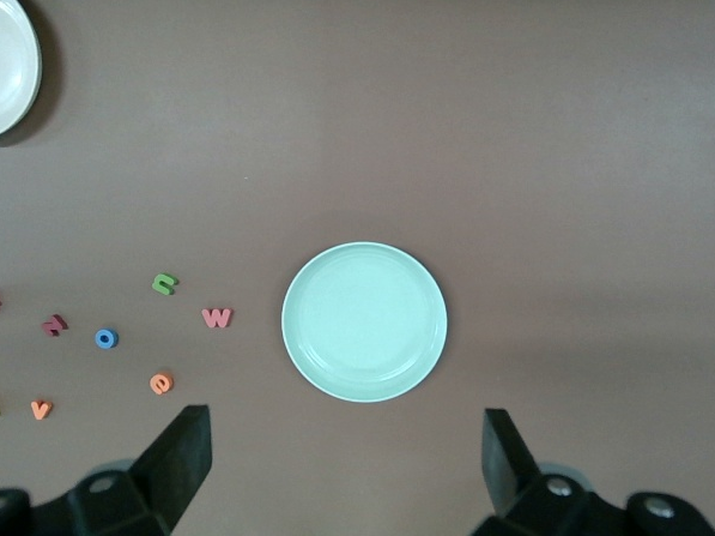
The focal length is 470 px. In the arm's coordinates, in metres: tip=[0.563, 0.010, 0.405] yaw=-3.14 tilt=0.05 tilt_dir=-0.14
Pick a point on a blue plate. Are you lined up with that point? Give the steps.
Blue plate: at (363, 307)
Spot straight below the gripper: (386, 264)
Error right in the image ≈ -0.029 m
Error up in the image ≈ -0.055 m
Image right, in the arm's axes = (cos(yaw), sin(yaw)) = (cos(-3.14), sin(-3.14)) = (-1.000, -0.002)
Image up, in the arm's axes = (-sin(yaw), cos(yaw)) = (0.002, -1.000)
Move = error right × image right + error up × image up = -0.029 × (-1.000, -0.002) + (-0.055) × (0.002, -1.000) = (0.029, 0.055) m
Target = tip + move = (0.563, 0.010) + (0.029, 0.055) = (0.592, 0.065) m
Distance to move = √(0.029² + 0.055²) = 0.062 m
Lined up (within 0.02 m)? 0.062 ≥ 0.02, so no
